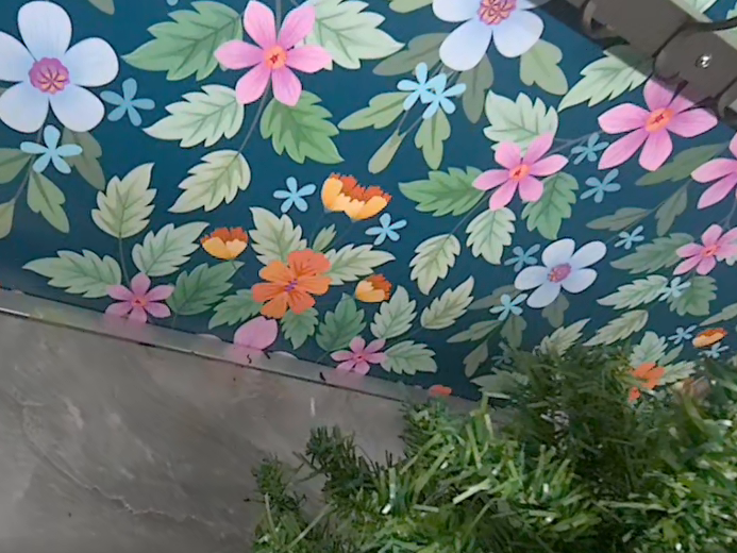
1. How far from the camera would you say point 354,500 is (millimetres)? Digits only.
292
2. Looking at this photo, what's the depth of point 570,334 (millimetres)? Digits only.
832
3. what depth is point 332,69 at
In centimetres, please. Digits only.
51.9
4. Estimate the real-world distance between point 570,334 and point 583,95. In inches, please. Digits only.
12.3
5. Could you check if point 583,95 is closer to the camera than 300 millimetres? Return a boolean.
False
